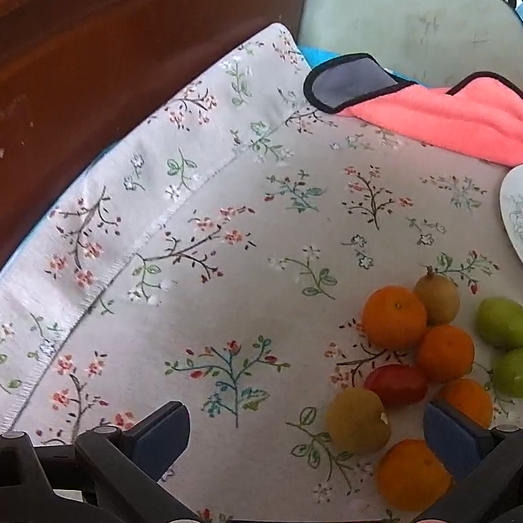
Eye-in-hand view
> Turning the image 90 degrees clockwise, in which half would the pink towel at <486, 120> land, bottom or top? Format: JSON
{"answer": "bottom"}
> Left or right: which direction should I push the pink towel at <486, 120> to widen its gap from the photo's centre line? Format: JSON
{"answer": "right"}
